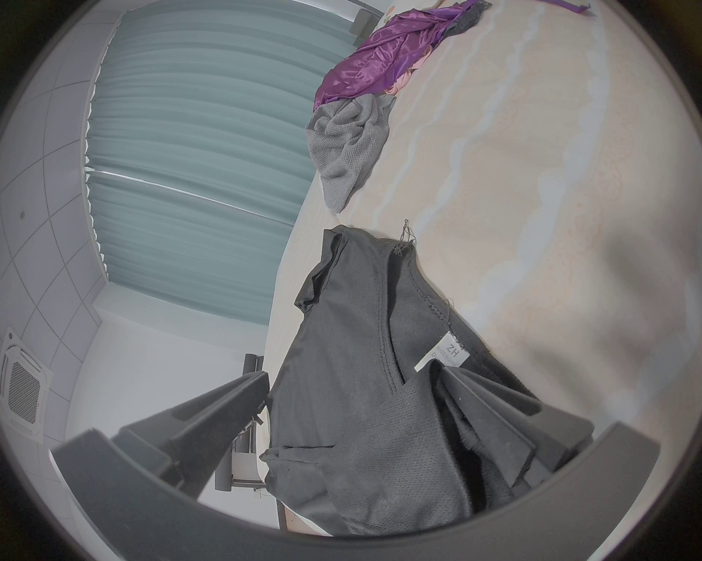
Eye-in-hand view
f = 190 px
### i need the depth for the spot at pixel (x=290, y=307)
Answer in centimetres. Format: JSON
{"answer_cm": 50.7}

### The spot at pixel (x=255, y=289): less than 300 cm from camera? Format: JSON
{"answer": true}

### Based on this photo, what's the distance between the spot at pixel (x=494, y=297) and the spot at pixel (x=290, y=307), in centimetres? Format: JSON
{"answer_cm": 49.2}

